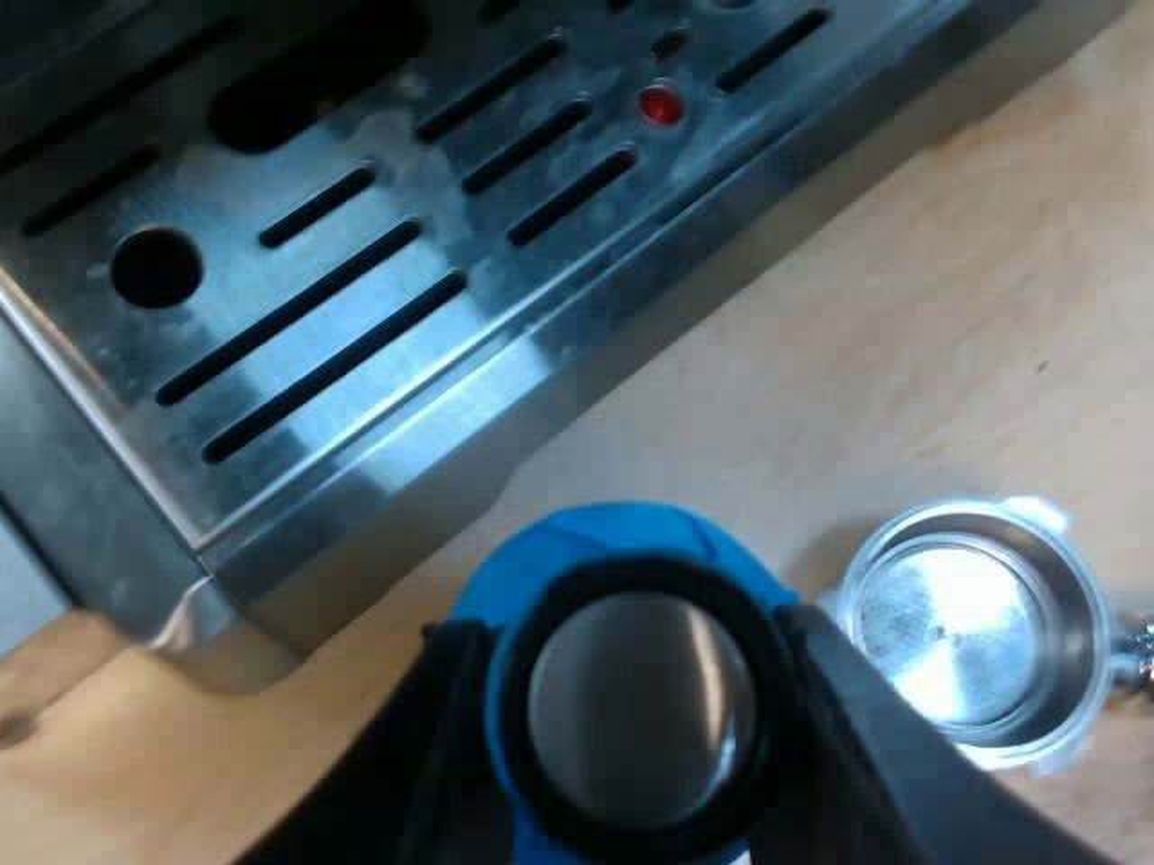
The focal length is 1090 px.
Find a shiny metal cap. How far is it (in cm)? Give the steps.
Pixel: (642, 698)
Edges: (558, 627), (719, 788)
Apparent size = sqrt((719 - 558)^2 + (788 - 627)^2) = 228 px
Real size: about 1.8 cm
Distance from the camera = focal length * real size / apparent size = 1090 * 1.8 / 228 = 8.6 cm
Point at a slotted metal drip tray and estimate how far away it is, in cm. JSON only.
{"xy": [291, 220], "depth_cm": 23.6}
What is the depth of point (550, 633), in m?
0.089
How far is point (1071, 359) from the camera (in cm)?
30.3
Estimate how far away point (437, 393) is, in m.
0.229
